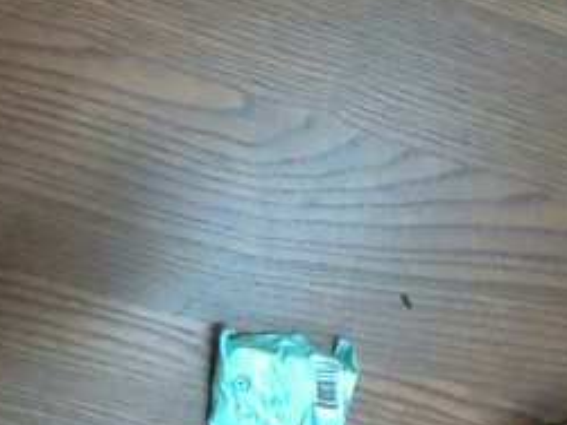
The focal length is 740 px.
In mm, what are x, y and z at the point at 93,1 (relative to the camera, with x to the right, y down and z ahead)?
(-100, -111, 374)

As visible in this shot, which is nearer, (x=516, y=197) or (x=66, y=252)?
(x=66, y=252)

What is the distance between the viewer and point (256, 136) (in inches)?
15.58

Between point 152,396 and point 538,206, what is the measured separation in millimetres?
242

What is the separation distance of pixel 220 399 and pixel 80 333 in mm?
79

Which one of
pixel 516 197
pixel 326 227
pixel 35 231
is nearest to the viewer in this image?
pixel 35 231

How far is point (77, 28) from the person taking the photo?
14.67 inches

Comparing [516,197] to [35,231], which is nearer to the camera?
[35,231]

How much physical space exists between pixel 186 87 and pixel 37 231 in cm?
10.8

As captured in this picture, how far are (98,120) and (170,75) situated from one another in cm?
4.5

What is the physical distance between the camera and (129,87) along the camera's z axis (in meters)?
0.38

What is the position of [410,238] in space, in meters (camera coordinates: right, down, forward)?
(0.069, 0.014, 0.417)

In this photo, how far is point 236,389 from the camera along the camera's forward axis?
37.3cm

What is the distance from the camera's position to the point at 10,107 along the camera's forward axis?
14.38 inches

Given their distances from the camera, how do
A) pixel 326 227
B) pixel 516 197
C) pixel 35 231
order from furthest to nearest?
pixel 516 197
pixel 326 227
pixel 35 231

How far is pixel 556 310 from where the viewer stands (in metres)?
0.44

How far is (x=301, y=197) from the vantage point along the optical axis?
1.319 feet

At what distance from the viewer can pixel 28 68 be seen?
1.204ft

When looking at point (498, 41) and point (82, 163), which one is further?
point (498, 41)

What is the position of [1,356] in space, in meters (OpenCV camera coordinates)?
(-0.145, 0.073, 0.367)

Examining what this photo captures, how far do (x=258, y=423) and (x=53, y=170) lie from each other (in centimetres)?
16.6

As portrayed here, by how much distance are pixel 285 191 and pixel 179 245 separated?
64 mm

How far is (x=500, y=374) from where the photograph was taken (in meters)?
0.43
